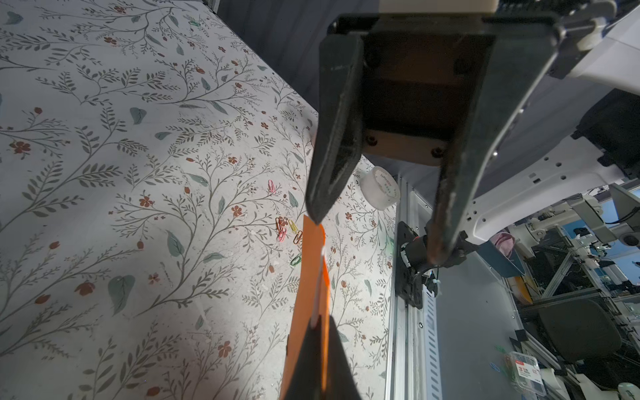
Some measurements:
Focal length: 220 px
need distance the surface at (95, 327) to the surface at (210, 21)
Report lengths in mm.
617 mm.
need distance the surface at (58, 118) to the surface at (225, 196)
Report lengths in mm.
194 mm.
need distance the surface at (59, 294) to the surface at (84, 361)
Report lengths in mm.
58 mm.
